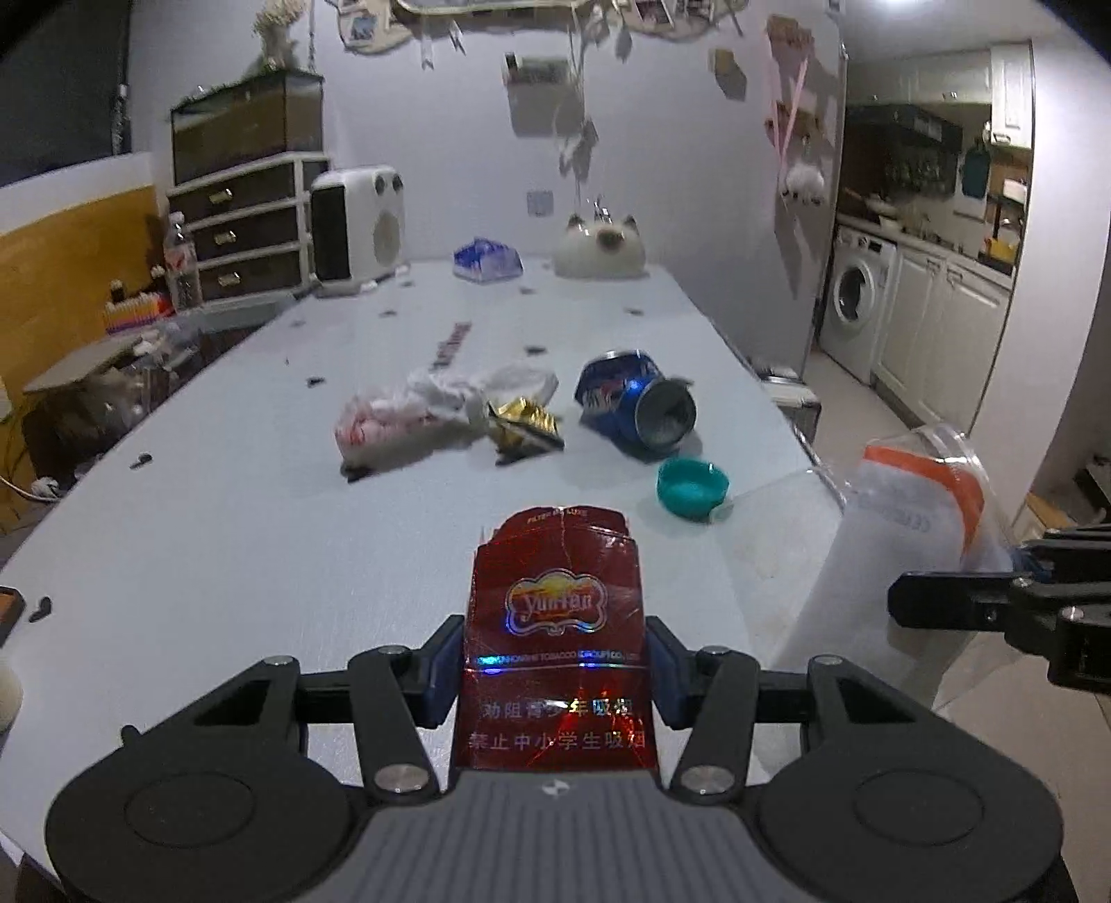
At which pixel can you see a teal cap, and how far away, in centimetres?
694,488, 36.0 cm

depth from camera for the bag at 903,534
15.0 cm

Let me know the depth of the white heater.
74.8 cm

